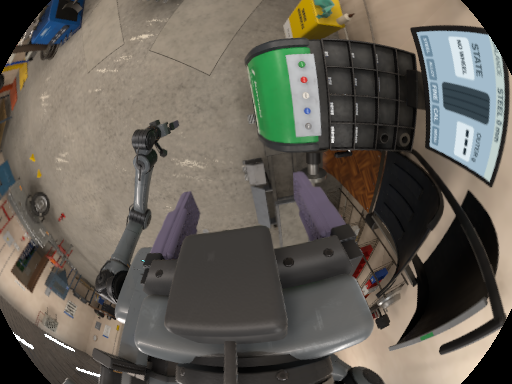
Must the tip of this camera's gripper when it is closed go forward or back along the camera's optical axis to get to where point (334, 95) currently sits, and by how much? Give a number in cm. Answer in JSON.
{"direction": "forward", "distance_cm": 42.3}

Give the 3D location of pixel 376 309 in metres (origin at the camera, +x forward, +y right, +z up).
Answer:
(1.012, 1.113, -1.085)

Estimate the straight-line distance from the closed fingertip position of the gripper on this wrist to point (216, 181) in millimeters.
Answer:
1806

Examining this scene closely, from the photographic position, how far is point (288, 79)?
0.599 metres

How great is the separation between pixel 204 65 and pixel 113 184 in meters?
1.929

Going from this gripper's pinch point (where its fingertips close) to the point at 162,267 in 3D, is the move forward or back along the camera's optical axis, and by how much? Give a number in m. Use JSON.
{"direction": "back", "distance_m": 0.089}

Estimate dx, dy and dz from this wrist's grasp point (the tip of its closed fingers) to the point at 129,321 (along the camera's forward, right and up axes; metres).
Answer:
(0.062, -0.268, -0.285)

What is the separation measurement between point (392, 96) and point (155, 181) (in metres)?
2.305

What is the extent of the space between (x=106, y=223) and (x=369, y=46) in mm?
3763

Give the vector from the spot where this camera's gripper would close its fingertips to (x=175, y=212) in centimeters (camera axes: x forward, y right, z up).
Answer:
(-3.5, -5.2, -1.4)

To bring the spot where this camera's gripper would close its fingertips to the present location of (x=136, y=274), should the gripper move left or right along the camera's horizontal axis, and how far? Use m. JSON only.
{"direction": "left", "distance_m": 0.342}

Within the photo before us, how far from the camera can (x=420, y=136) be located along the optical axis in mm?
694

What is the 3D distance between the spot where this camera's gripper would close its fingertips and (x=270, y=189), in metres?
1.752

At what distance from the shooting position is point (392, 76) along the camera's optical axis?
0.463 metres

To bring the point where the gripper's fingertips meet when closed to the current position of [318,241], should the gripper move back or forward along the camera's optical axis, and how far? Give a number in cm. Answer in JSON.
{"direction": "back", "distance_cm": 8.7}

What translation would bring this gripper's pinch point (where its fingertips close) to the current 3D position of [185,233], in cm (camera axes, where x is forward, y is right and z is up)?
(-3.7, -4.3, -3.0)

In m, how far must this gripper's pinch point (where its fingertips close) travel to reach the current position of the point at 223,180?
1.789

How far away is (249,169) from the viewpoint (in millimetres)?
1695

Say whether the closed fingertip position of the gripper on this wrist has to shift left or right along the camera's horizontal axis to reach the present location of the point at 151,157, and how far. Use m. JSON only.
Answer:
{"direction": "left", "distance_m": 0.346}

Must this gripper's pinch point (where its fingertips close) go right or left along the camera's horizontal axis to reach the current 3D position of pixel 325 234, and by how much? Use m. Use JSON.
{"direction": "right", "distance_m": 0.051}
